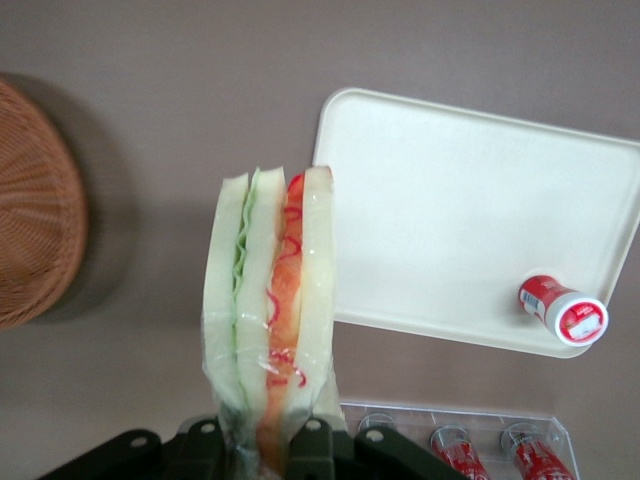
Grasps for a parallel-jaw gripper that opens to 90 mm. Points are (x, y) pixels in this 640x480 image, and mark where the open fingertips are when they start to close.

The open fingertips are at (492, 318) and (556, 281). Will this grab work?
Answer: No

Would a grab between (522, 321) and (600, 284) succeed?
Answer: Yes

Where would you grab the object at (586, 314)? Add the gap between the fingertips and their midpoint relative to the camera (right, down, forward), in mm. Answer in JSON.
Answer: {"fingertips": [[541, 337], [588, 284]], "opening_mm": 75, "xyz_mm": [262, 72, 417]}

